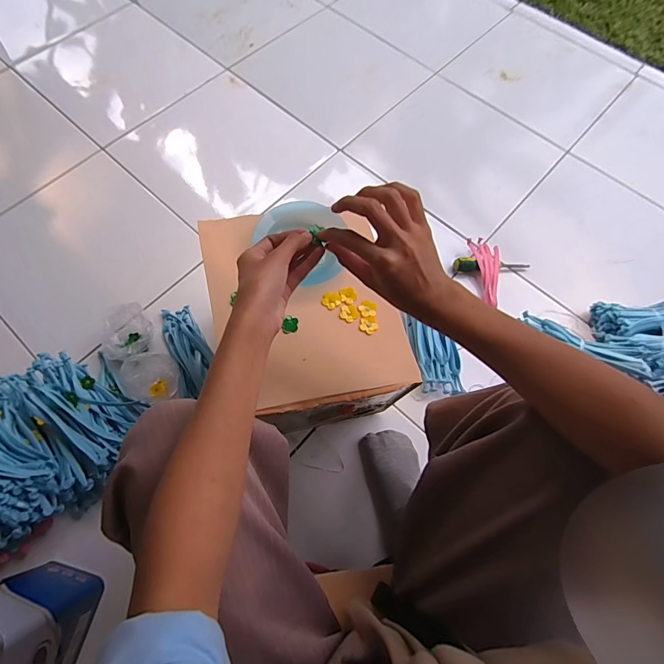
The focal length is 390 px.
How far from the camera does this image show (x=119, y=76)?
0.925 meters

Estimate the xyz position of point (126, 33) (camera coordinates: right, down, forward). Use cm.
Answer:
(-55.2, -79.6, 97.3)

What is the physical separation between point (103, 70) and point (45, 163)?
322 mm

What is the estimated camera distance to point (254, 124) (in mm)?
913

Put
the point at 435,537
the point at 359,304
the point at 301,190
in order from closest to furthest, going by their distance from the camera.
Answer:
the point at 435,537
the point at 359,304
the point at 301,190

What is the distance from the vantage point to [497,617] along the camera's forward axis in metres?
0.367

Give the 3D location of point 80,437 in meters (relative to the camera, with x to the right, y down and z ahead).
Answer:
(-0.385, 0.161, 0.550)

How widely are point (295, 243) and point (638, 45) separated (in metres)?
1.921

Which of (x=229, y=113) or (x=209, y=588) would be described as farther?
(x=229, y=113)

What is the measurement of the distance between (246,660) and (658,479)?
0.607m

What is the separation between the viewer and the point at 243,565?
0.322 m

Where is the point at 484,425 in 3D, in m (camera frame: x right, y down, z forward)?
(0.138, 0.088, 0.385)

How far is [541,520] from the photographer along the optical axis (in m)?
0.352

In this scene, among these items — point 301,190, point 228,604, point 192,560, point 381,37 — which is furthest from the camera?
point 381,37

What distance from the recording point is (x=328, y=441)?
67.9 centimetres

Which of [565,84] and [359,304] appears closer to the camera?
[359,304]

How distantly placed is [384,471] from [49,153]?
96.9 cm

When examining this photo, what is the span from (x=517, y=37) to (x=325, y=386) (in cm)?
115.8

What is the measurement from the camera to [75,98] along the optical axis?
876 mm

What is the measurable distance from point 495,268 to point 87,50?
1.131 m

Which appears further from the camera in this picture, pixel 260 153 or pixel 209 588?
pixel 260 153

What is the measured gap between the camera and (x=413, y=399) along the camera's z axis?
0.726 m

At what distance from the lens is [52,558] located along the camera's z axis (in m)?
0.556
